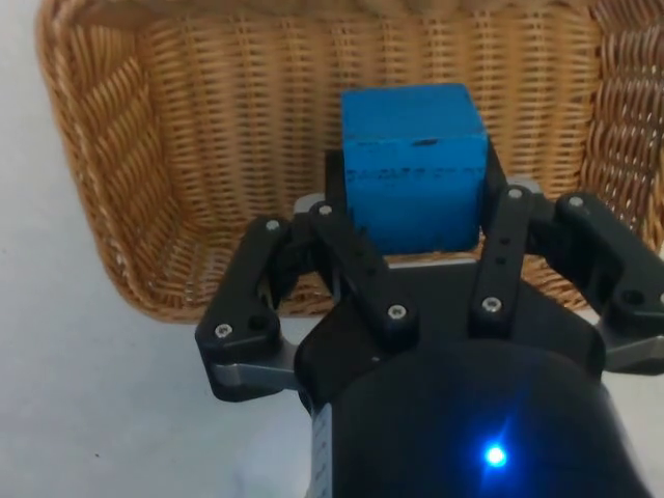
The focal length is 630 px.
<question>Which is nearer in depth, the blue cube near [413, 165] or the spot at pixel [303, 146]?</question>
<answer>the blue cube near [413, 165]</answer>
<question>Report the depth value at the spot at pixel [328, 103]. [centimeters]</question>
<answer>34.2 centimeters</answer>
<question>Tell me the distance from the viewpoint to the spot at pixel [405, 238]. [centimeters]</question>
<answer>21.1 centimeters</answer>
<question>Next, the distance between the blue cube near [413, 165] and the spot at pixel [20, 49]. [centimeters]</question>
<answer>24.4 centimeters</answer>
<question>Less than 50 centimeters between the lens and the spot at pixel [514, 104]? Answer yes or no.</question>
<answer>yes</answer>
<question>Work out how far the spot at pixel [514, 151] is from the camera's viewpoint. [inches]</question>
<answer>14.3 inches</answer>
